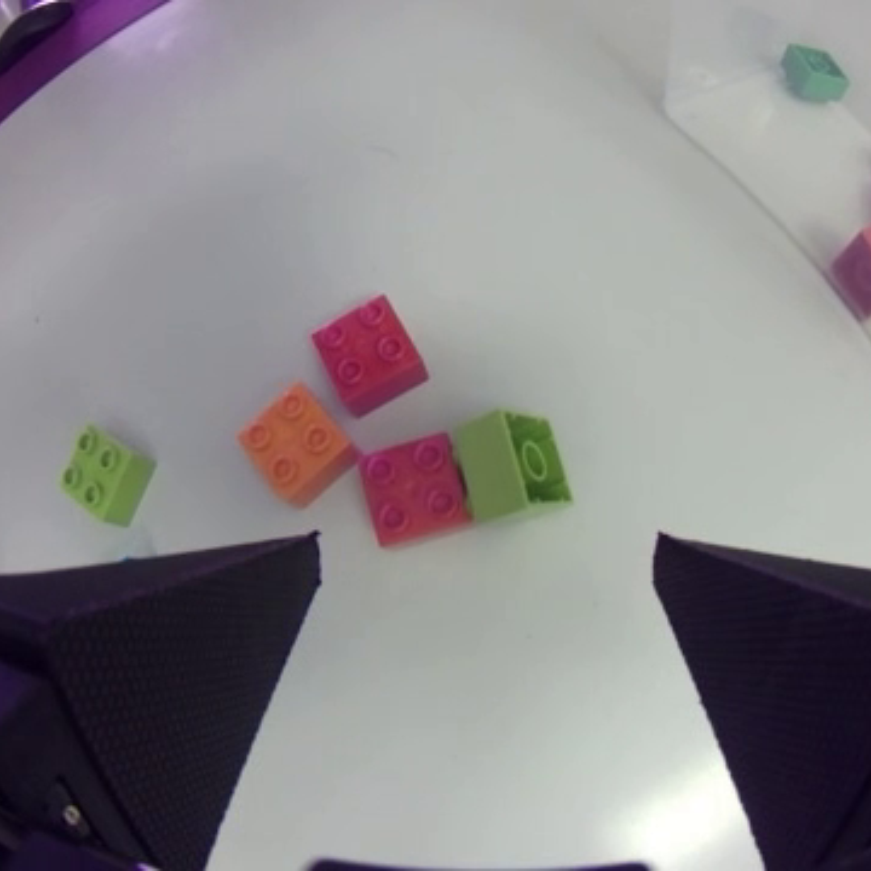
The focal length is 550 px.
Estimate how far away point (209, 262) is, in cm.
22.9
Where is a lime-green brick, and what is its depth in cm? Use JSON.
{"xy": [814, 73], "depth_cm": 17.2}
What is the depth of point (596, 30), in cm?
27.6
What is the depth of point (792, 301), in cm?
21.5
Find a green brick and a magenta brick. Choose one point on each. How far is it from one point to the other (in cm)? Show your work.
Green brick: pixel (105, 482), depth ~ 17.7 cm
Magenta brick: pixel (373, 361), depth ~ 18.9 cm
Offset across the image ~ 12.1 cm
Depth offset = 18.9 - 17.7 = 1.2 cm
Distance = sqrt(offset across the image**2 + depth offset**2) = sqrt(12.1**2 + 1.2**2) = 12.2 cm
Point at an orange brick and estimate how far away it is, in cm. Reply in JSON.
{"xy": [298, 446], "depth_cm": 18.1}
